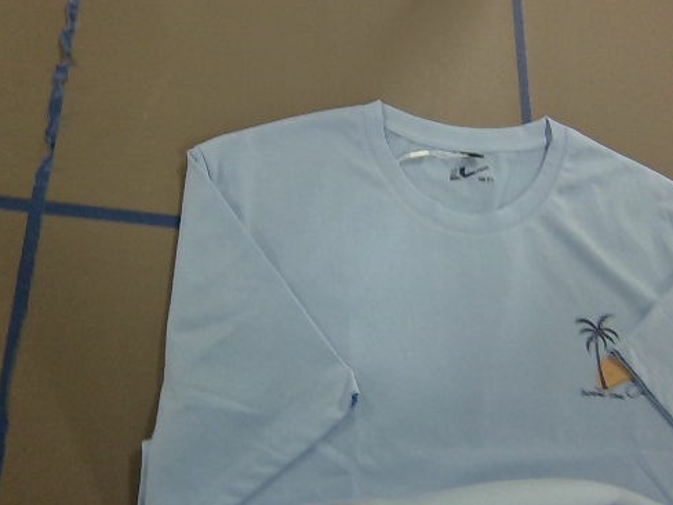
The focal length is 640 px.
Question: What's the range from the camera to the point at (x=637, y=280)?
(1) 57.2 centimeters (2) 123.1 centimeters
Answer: (1)

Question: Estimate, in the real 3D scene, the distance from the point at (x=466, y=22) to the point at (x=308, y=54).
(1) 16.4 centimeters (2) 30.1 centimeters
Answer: (1)

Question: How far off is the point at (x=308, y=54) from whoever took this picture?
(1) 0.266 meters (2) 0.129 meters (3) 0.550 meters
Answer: (3)

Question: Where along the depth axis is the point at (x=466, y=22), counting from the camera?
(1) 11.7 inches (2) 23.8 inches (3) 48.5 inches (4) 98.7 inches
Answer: (2)

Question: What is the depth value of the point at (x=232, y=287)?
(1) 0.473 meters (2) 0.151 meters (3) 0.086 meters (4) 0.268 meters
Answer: (1)

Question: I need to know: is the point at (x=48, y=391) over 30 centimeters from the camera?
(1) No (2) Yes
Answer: (2)

